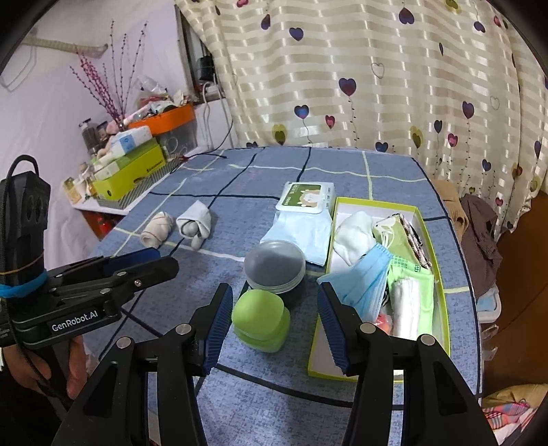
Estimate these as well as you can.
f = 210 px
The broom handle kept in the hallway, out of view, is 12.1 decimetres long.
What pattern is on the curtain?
It has small hearts in dark and yellowish colours scattered over a pale background.

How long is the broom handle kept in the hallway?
The broom handle is 12.1 decimetres long.

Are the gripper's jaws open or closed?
They are open.

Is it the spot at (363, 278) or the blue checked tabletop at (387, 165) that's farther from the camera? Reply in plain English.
That's the blue checked tabletop.

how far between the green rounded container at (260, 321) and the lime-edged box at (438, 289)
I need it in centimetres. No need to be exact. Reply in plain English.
22 cm or so.

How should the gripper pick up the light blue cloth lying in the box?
Pinch a raised fold of the cloth and lift it slowly so it doesn't drag other items along.

